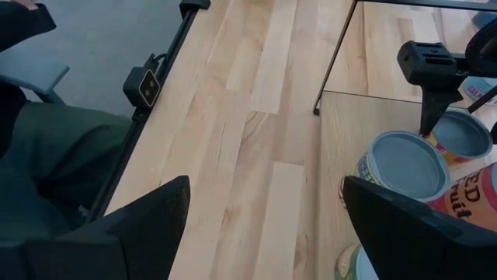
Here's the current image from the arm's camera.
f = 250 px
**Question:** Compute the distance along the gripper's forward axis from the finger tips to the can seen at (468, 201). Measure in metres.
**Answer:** 0.098

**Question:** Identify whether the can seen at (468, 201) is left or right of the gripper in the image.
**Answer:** right

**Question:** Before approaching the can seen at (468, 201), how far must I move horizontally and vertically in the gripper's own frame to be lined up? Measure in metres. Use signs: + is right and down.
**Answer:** 0.191, 0.075

